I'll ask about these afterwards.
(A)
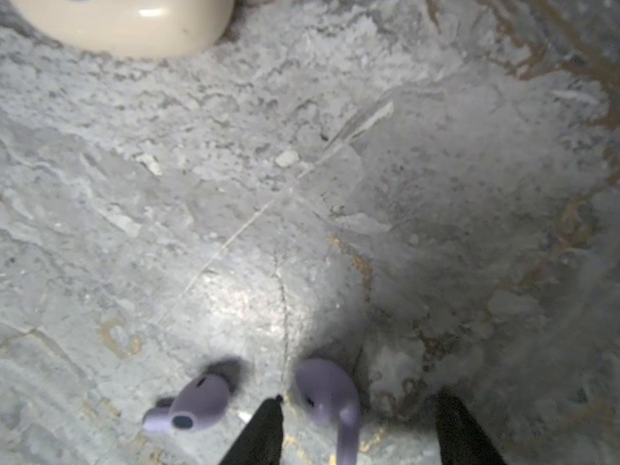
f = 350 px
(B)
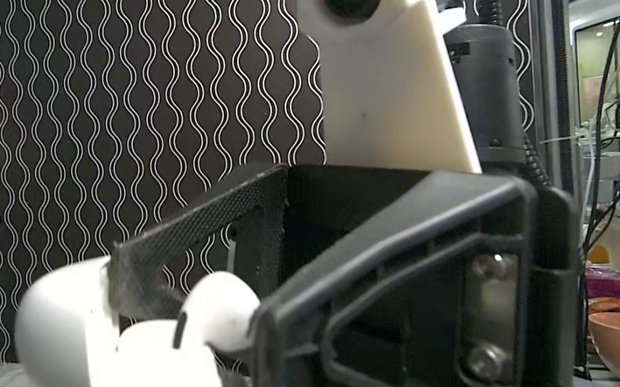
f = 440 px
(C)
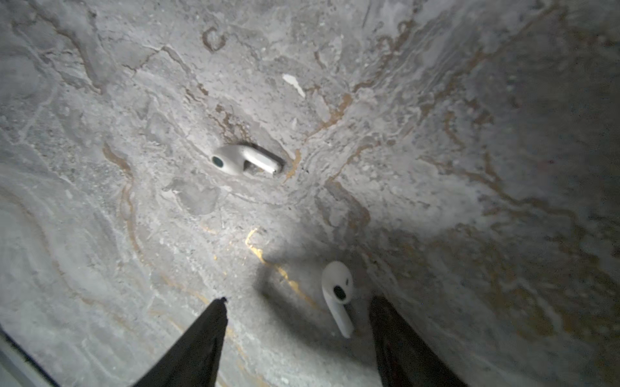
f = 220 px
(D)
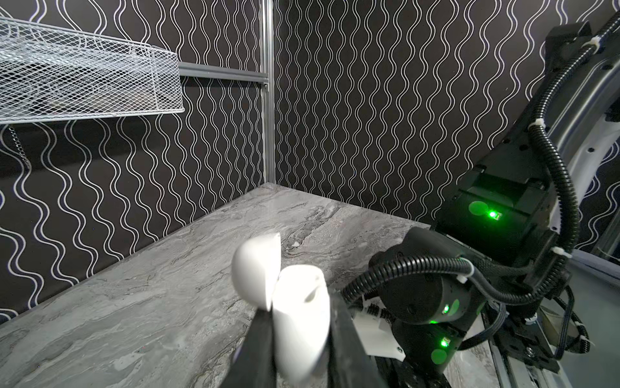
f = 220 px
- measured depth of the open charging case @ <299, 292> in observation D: 7.7 cm.
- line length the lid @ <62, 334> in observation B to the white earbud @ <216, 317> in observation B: 3.0 cm.
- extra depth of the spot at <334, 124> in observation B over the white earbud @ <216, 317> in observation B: 7.8 cm.
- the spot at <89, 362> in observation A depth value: 12.7 cm.
